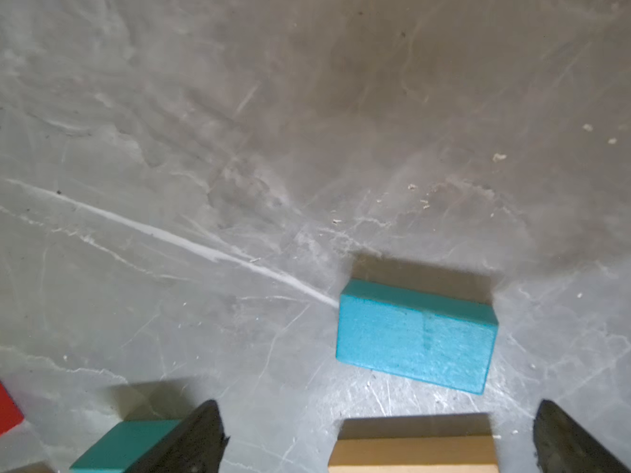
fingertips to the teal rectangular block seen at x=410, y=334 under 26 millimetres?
Nope.
